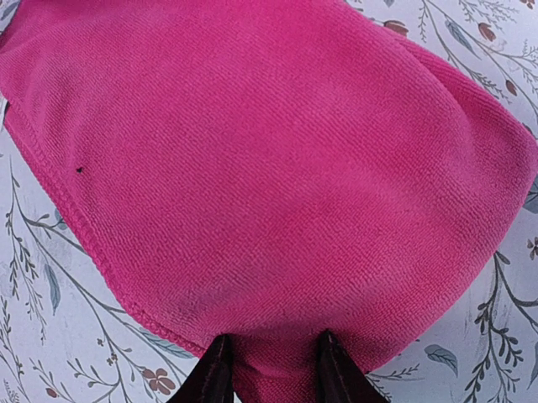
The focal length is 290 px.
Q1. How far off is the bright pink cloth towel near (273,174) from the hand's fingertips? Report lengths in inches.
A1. 2.4

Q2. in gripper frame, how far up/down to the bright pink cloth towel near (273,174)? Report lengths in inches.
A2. 2.1 up

